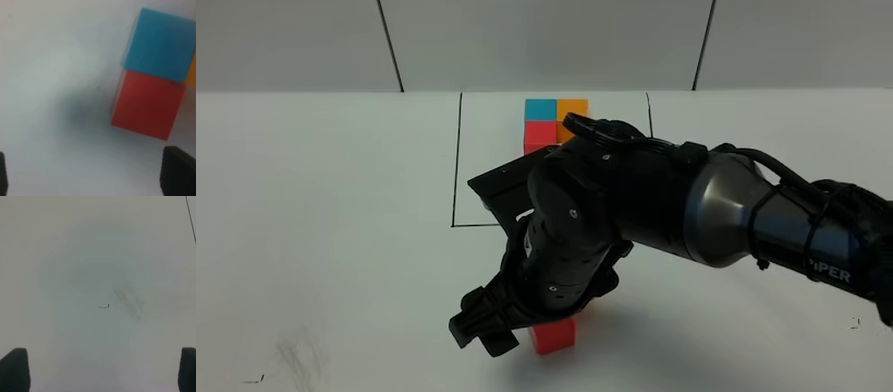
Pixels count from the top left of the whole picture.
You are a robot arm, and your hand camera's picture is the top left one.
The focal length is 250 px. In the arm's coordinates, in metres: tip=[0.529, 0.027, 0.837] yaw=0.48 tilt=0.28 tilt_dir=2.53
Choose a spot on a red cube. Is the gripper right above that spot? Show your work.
Red cube: pixel (146, 104)
Where the gripper would land: (91, 118)
Error right in the picture ≈ 0.039 m
Error up in the picture ≈ 0.020 m
Picture right, in the arm's axes = (cos(yaw), sin(yaw)) = (cos(0.48), sin(0.48)) = (0.887, 0.462)
Picture up, in the arm's axes = (-sin(yaw), cos(yaw)) = (-0.462, 0.887)
Move = error right × picture right + error up × picture up = 0.039 × (0.887, 0.462) + 0.020 × (-0.462, 0.887) = (0.025, 0.036) m
Goal = tip + move = (0.529, 0.027) + (0.025, 0.036) = (0.554, 0.063) m
Distance to move = √(0.025² + 0.036²) = 0.044 m
Lined up (within 0.02 m)? 0.044 ≥ 0.02, so no
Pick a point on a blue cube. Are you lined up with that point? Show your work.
Blue cube: pixel (161, 44)
Where the gripper would land: (91, 118)
Error right in the picture ≈ 0.048 m
Error up in the picture ≈ 0.060 m
Picture right, in the arm's axes = (cos(yaw), sin(yaw)) = (cos(0.48), sin(0.48)) = (0.887, 0.462)
Picture up, in the arm's axes = (-sin(yaw), cos(yaw)) = (-0.462, 0.887)
Move = error right × picture right + error up × picture up = 0.048 × (0.887, 0.462) + 0.060 × (-0.462, 0.887) = (0.015, 0.075) m
Goal = tip + move = (0.529, 0.027) + (0.015, 0.075) = (0.544, 0.102) m
Distance to move = √(0.015² + 0.075²) = 0.076 m
Lined up (within 0.02 m)? 0.076 ≥ 0.02, so no
